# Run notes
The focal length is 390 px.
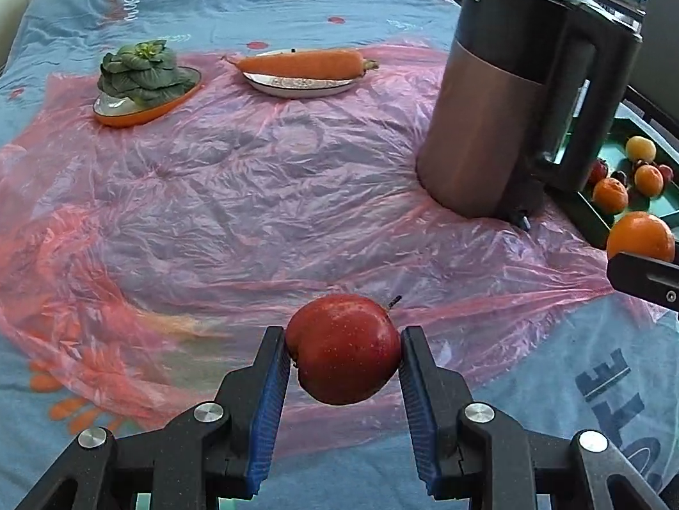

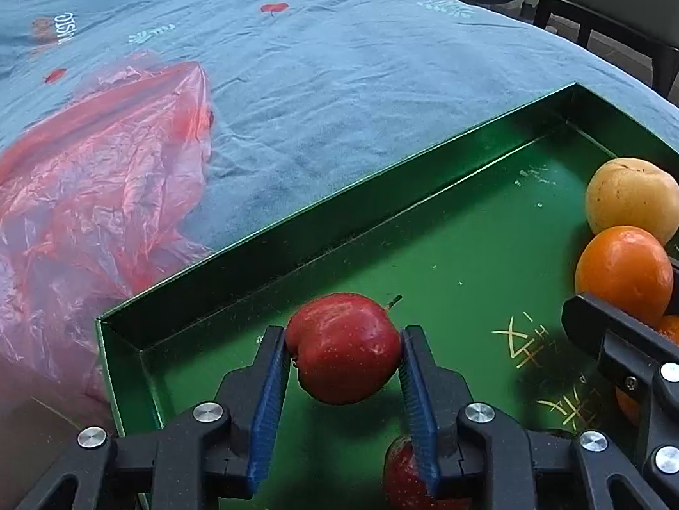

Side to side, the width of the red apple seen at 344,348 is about 3.1 centimeters.
